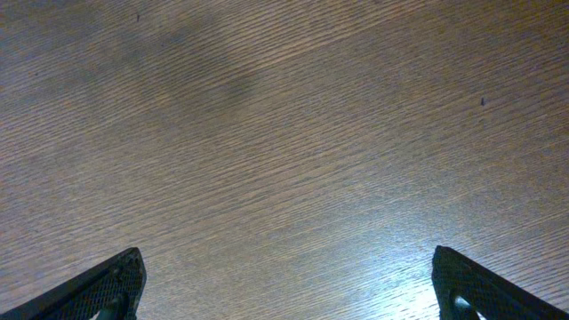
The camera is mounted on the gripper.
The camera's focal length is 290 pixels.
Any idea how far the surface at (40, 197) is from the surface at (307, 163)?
Estimated: 202 millimeters.
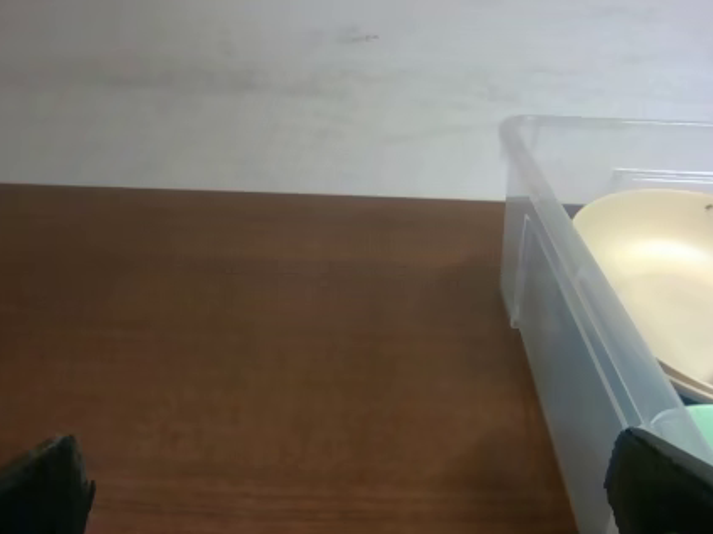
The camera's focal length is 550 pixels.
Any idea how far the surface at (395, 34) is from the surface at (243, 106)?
Estimated: 173 millimeters.
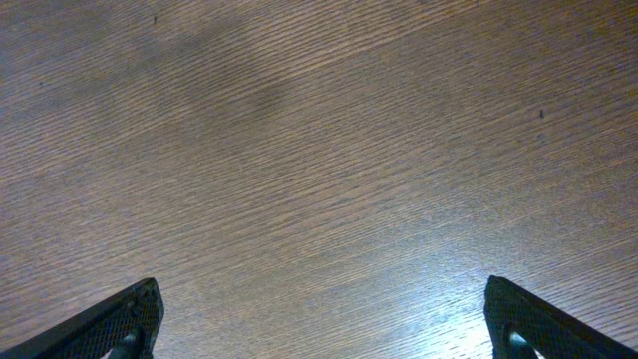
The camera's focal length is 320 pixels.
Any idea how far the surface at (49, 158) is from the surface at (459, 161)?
Estimated: 273 millimeters.
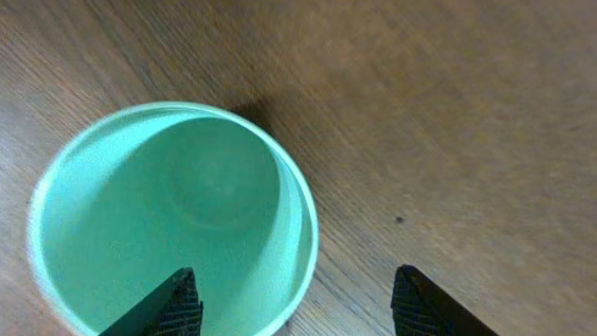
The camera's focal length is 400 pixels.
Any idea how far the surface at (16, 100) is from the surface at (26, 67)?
Estimated: 16 millimeters.
